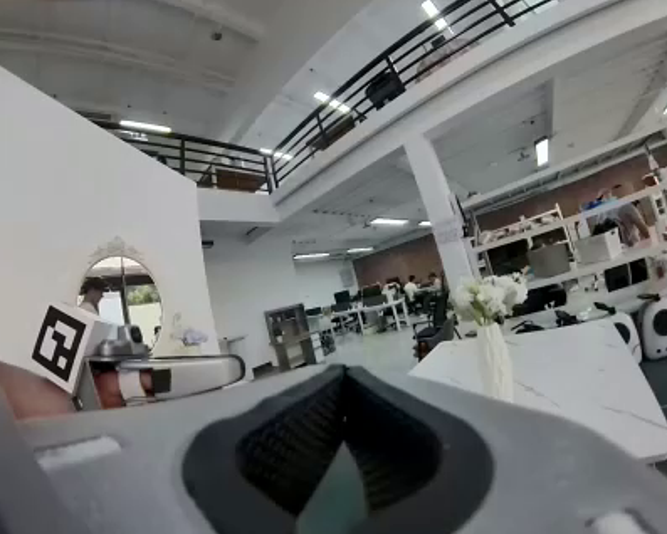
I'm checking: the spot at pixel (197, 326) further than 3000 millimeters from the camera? No
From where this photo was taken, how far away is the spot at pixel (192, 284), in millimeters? About 1462 millimeters
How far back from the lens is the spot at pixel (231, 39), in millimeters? About 3751 millimeters
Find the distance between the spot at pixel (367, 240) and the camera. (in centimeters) About 573.8 centimeters
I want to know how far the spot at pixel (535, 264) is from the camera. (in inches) About 72.7 inches
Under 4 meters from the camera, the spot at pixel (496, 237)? Yes
